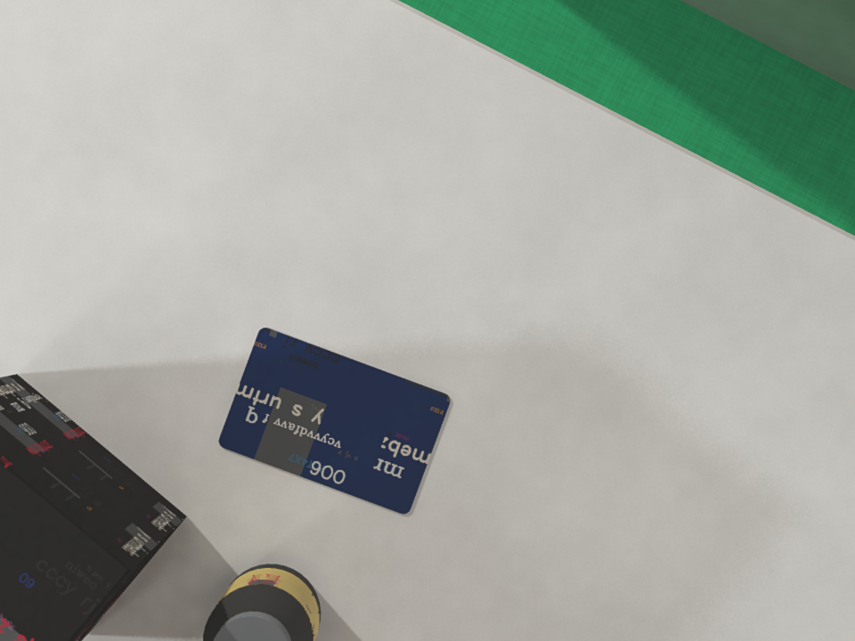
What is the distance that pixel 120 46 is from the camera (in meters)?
0.92

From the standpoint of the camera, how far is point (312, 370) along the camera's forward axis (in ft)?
3.01

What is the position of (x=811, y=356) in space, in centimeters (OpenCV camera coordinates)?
(16.2, 1.5, 91.8)

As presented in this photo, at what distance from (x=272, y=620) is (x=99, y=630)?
131mm

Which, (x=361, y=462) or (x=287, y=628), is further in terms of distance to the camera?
(x=361, y=462)

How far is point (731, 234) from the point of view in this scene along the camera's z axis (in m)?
0.92

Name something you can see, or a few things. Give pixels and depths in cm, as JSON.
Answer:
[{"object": "card", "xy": [334, 420], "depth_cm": 91.8}]

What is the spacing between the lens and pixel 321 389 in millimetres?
918

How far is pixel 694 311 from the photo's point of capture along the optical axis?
0.92 metres

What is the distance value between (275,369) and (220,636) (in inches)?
5.66

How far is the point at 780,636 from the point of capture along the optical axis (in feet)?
3.02

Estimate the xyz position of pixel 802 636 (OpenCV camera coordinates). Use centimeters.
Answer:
(15.8, 13.3, 92.0)

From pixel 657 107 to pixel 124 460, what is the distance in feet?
3.08

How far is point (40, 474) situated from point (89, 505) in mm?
25

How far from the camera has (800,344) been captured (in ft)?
3.01

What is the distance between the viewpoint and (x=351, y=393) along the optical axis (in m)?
0.92

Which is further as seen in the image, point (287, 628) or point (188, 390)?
point (188, 390)
